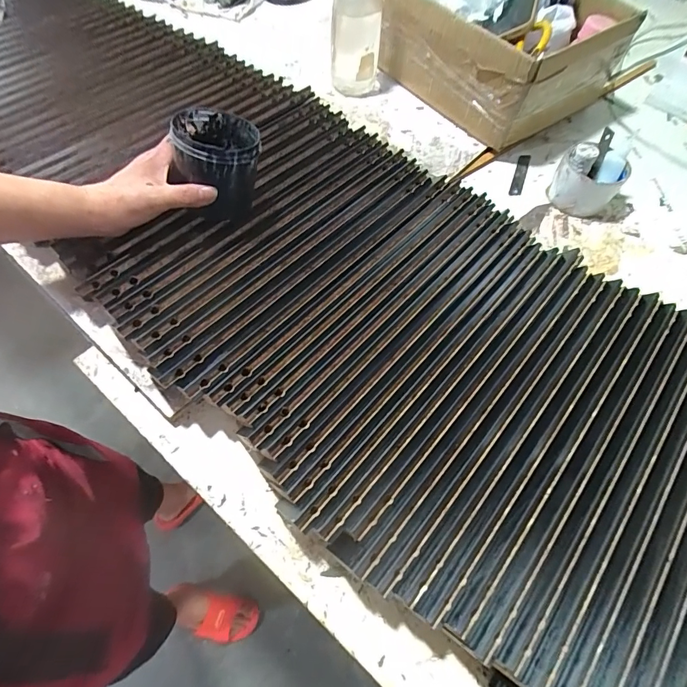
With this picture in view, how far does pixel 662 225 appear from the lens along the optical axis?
0.56 metres

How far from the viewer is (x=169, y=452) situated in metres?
0.37

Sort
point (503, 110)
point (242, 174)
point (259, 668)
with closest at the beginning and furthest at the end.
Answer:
point (242, 174), point (503, 110), point (259, 668)

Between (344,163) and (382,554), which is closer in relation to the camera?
(382,554)

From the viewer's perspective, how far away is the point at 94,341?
414 mm

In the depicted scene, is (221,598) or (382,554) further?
(221,598)

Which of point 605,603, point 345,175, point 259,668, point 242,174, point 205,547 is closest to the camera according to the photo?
point 605,603

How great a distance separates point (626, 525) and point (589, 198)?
414 millimetres

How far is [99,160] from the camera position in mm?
483

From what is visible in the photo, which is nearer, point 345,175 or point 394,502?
point 394,502

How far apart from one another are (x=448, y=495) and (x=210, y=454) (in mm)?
214

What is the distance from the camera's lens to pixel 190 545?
1.12 m

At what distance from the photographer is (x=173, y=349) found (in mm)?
366

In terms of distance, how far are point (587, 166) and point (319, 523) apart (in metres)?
0.56

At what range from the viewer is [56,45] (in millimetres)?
695

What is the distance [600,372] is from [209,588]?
1.11 meters

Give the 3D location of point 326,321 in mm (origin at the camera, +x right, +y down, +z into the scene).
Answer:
(-17, -22, 394)

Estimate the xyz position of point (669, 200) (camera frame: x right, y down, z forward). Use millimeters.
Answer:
(476, -208, 581)

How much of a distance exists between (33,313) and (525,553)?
1.91 meters

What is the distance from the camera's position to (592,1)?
59.2 centimetres

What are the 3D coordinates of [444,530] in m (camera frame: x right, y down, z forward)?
(0.078, 0.144, 0.307)

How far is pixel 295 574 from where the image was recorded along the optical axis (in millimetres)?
323

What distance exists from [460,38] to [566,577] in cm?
62.2
